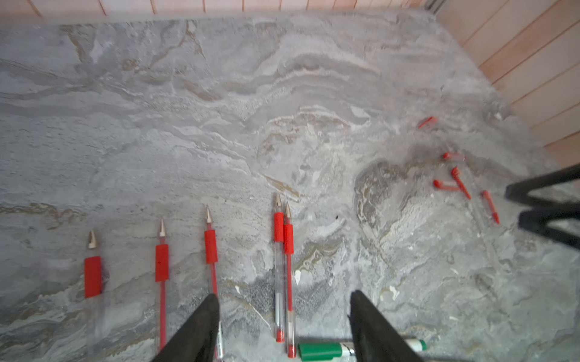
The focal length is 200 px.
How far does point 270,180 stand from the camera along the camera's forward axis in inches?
9.48

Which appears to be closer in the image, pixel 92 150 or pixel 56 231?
pixel 56 231

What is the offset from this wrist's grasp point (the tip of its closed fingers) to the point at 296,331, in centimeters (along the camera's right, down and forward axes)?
(1.1, 8.0, 9.9)

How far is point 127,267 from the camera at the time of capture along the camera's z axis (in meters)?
0.18

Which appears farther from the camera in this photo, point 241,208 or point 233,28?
point 233,28

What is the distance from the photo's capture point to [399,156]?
30.9cm

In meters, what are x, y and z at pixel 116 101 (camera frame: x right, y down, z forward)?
(-0.187, -0.088, 0.227)

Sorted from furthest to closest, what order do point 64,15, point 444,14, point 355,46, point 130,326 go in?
1. point 444,14
2. point 355,46
3. point 64,15
4. point 130,326

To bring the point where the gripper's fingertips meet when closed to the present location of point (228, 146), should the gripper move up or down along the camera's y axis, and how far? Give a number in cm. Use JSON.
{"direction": "up", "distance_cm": 9.3}

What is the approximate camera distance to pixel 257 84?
286 millimetres

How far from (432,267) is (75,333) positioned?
36.2 cm

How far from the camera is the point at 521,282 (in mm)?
287

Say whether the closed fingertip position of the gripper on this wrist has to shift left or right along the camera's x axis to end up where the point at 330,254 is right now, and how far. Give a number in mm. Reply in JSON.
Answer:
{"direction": "right", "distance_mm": 51}

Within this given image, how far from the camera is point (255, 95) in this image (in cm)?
27.8

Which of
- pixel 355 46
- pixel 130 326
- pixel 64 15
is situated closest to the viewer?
pixel 130 326

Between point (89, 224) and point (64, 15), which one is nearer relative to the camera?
point (89, 224)

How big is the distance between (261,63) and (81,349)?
1.126 feet

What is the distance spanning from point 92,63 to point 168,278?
9.75 inches

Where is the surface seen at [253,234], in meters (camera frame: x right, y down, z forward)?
(-0.033, 0.049, 0.214)

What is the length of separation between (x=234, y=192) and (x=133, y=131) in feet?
0.41

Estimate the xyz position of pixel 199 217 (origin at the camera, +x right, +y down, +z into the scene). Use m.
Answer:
(-0.087, 0.031, 0.207)

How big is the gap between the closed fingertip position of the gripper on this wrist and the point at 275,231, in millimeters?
123

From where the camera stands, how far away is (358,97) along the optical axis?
331 mm

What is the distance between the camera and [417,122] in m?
0.35

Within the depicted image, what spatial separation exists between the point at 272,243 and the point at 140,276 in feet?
0.40

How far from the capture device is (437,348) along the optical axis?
223mm

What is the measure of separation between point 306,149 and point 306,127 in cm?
3.4
